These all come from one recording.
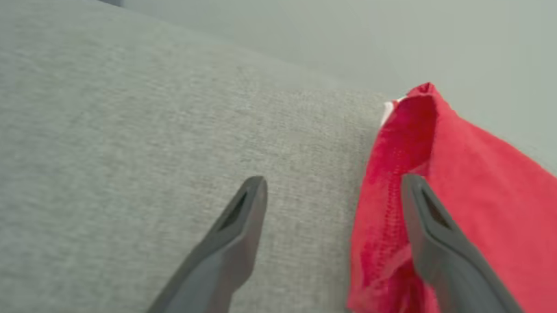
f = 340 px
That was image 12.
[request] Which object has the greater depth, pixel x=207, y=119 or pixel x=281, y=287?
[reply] pixel x=207, y=119
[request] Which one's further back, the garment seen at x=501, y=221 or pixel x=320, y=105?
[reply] pixel x=320, y=105
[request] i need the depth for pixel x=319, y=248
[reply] 13.1 cm
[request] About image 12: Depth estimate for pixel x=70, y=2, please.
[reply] 20.6 cm
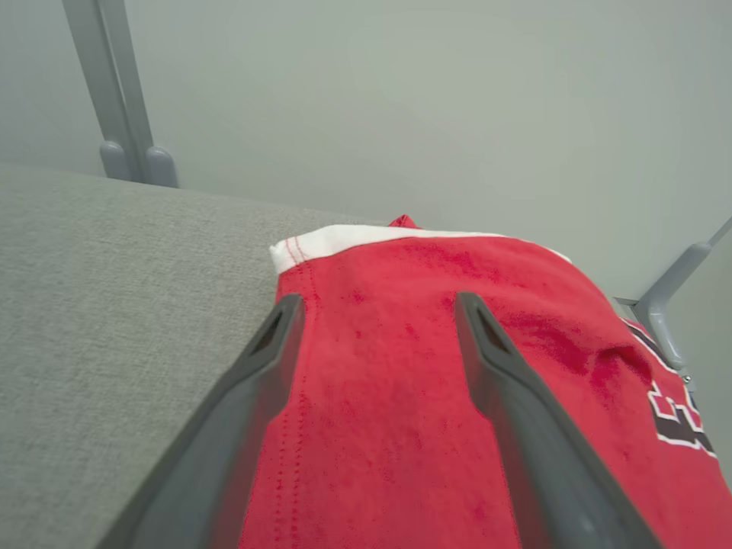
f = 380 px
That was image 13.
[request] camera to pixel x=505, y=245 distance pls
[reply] 19.7 cm
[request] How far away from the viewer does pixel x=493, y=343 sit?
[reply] 9.2 cm
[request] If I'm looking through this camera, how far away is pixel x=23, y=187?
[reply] 27.8 cm
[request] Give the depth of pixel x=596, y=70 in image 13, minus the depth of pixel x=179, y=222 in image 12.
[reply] 36.3 cm
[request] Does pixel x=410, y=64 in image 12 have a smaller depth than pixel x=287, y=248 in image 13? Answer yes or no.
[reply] no
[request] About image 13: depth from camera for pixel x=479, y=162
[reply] 58.3 cm
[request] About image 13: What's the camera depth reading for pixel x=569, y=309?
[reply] 17.3 cm
